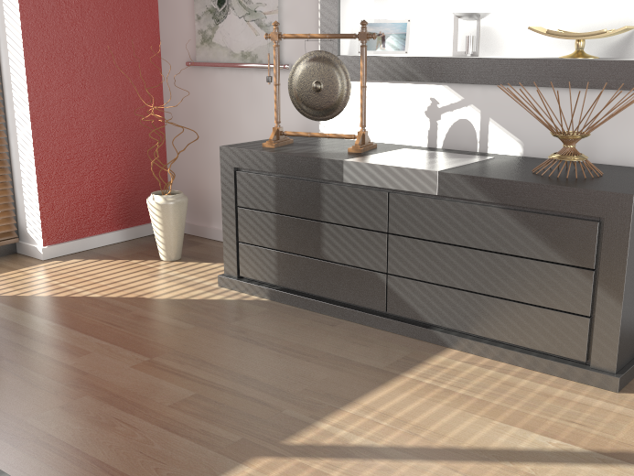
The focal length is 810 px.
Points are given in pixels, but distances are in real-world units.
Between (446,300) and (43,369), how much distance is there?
4.49 ft

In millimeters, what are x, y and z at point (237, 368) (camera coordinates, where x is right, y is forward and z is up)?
(-260, 2641, -427)

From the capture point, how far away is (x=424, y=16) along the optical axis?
357 centimetres

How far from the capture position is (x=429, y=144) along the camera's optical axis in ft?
11.1

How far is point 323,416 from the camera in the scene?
2303 millimetres

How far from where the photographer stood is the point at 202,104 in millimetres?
4201

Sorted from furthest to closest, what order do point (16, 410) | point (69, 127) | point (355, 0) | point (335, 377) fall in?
point (69, 127)
point (355, 0)
point (335, 377)
point (16, 410)

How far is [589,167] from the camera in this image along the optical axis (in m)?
2.73

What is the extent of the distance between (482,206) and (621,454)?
90cm

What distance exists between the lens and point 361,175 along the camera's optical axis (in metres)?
2.93

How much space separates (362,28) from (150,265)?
1519 millimetres

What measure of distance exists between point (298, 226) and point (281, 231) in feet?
0.32

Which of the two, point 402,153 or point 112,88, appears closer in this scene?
point 402,153

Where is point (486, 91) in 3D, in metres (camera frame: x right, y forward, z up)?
(0.66, 3.17, 0.57)

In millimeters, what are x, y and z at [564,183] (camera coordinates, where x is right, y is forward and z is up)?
(759, 2497, 167)

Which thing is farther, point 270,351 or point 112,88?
point 112,88

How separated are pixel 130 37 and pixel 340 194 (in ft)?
5.81

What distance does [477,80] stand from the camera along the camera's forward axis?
3.17 m

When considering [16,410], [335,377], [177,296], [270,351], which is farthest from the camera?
[177,296]

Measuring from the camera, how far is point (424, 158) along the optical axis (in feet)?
9.81

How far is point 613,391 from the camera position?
8.04 ft

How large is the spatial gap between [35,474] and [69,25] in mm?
2515

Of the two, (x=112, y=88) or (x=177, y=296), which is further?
(x=112, y=88)
